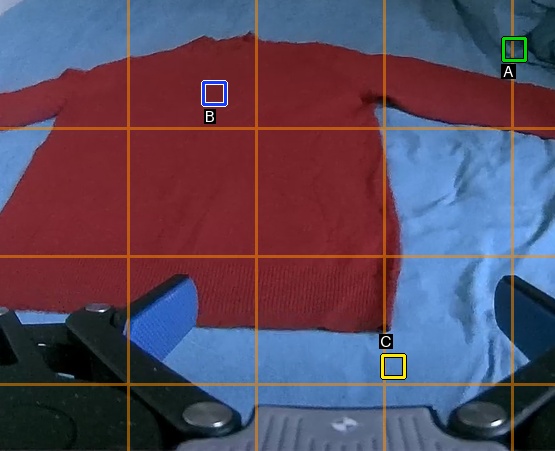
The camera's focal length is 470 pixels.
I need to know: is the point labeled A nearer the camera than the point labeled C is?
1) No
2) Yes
1
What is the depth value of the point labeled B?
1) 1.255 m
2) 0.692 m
2
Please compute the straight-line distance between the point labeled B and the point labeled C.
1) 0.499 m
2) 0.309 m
1
